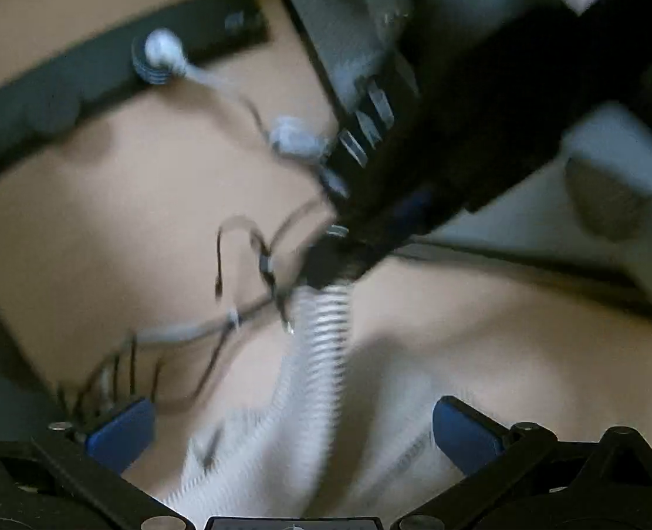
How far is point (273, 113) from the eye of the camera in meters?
0.498

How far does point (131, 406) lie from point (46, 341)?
1.192 feet

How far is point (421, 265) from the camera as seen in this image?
1.611 feet

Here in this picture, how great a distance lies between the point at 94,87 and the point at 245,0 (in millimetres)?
205

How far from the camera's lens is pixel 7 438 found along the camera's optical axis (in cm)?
20.7

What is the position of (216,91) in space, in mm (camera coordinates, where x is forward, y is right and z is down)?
(463, -121, -199)

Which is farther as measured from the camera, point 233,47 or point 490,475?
point 233,47

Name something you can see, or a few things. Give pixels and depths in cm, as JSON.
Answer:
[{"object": "desk", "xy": [103, 211], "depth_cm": 41.5}]

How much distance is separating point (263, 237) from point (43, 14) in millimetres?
364

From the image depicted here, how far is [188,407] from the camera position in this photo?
0.415m

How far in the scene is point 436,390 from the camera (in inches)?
12.00

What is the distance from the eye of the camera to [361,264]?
156 millimetres

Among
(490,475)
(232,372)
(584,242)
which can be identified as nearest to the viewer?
(490,475)

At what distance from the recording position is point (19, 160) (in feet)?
1.162

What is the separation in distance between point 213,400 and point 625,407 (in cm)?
36.3

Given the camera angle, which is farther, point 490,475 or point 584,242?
point 584,242

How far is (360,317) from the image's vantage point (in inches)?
17.59

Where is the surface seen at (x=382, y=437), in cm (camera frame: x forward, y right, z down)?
(28.2, 4.0, 11.6)
